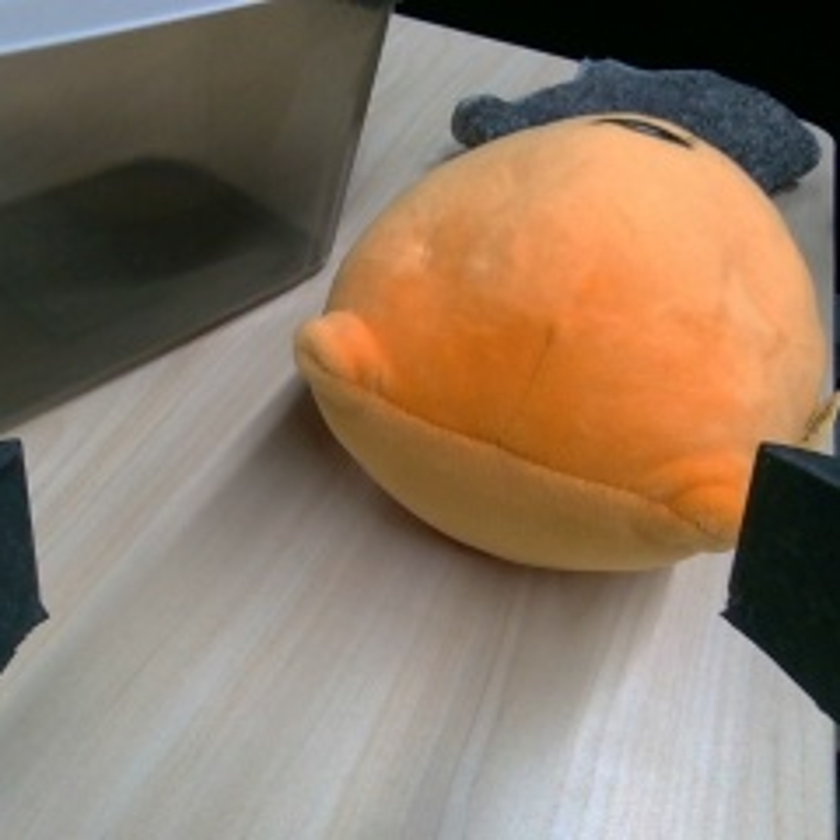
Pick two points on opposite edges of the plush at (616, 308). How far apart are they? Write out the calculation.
Actual size ≈ 12.3 cm
Opposite edges: (433, 522), (741, 164)
Size in pixels = sqrt((741 - 433)^2 + (522 - 164)^2) = 472 px
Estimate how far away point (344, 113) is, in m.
0.25
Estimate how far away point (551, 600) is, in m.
0.21
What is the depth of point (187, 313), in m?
0.26
